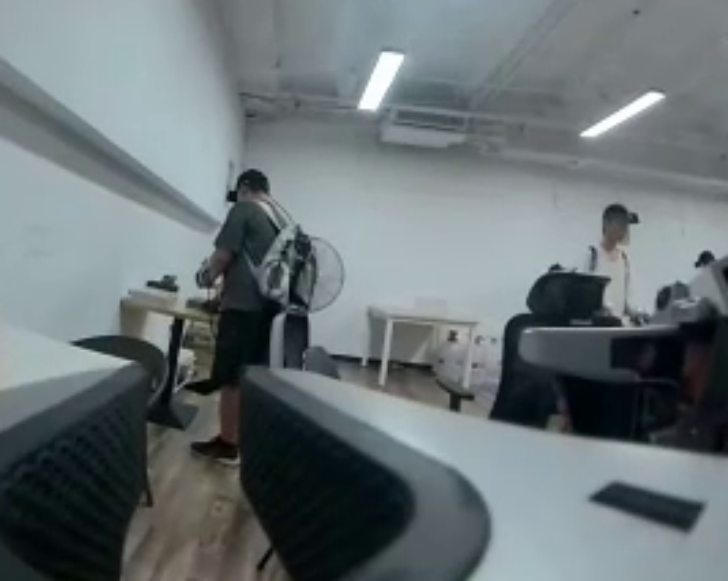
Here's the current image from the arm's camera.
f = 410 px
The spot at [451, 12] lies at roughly 3.2 metres from the camera.
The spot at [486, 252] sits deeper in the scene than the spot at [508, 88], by 1.0 metres.
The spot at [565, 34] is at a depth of 3.5 metres.
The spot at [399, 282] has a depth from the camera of 5.5 metres.
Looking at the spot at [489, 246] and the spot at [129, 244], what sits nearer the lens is the spot at [129, 244].
